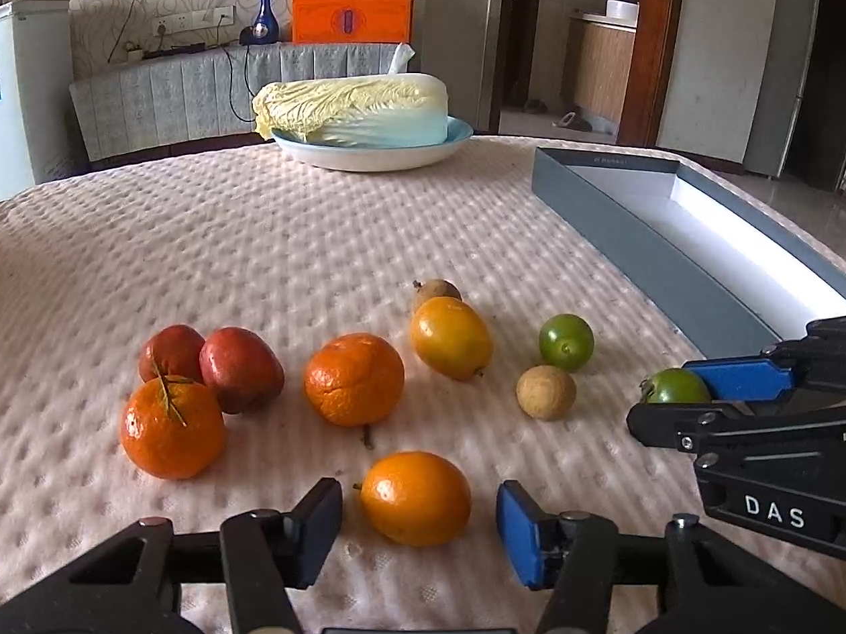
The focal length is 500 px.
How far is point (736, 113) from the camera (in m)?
2.351
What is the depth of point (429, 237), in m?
0.334
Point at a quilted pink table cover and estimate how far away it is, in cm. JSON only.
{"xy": [221, 236], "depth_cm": 32.6}
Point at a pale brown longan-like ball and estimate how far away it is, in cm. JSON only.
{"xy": [546, 392], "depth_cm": 19.7}
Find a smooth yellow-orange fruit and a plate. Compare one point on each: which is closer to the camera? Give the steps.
Smooth yellow-orange fruit: at (452, 338), depth ≈ 21.0 cm
Plate: at (372, 157), depth ≈ 40.9 cm
Comparison: 21.0 < 40.9
Answer: smooth yellow-orange fruit
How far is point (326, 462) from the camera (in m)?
0.184
